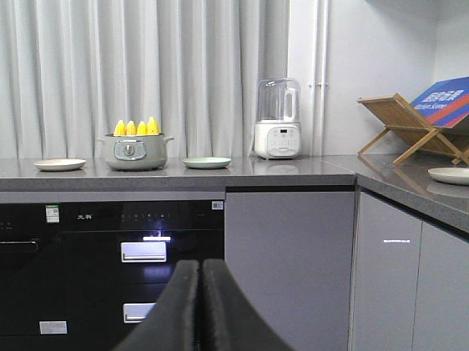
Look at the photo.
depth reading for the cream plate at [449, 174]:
1.2 m.
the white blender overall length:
0.4 m.
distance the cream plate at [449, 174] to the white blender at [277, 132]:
0.8 m.
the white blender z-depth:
1.9 m.
